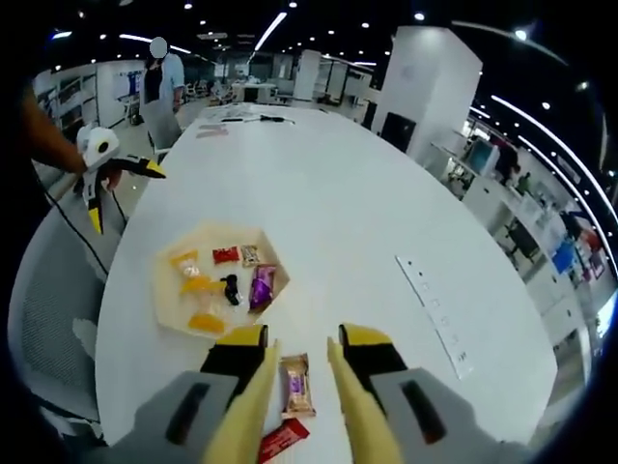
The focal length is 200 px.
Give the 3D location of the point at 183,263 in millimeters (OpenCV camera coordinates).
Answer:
(-183, 40, 265)

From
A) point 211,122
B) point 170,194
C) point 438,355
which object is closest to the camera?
point 438,355

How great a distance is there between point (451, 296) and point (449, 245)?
0.190 metres

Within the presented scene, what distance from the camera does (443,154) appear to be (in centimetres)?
241.5

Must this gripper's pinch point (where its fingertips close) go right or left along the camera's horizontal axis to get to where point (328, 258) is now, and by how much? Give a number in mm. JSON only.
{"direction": "right", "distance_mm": 31}

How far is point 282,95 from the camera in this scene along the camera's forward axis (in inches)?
181.76

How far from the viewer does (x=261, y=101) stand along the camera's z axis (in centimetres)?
418.0

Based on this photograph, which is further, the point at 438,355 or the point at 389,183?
the point at 389,183

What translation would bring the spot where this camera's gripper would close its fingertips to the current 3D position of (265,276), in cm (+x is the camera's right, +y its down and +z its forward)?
(-6.9, 0.2, 15.7)

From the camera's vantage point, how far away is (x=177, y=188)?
442 millimetres

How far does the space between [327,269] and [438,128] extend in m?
2.976

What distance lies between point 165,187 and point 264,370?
0.549 meters

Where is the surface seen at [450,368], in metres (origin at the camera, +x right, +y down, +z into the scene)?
(0.249, 0.227, 0.225)

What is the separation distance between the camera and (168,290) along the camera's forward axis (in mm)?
248

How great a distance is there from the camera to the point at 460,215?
2.051 ft

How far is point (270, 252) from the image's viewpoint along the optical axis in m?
0.315

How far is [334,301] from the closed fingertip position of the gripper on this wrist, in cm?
18.6

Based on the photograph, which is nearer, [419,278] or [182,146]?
[419,278]

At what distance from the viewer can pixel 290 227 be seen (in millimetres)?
407

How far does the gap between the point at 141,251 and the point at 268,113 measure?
1217mm

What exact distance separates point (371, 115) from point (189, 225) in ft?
11.574

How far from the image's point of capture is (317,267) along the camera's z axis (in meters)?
0.347

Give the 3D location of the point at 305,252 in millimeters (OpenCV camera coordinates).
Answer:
(0, 29, 367)

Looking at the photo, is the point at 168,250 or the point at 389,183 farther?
the point at 389,183

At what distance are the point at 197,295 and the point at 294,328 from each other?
0.143 meters

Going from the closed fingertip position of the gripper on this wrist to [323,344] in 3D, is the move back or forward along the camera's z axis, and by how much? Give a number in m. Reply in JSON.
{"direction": "forward", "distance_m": 0.124}

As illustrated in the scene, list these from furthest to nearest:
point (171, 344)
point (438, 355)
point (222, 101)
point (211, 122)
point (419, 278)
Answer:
point (222, 101) → point (211, 122) → point (419, 278) → point (438, 355) → point (171, 344)
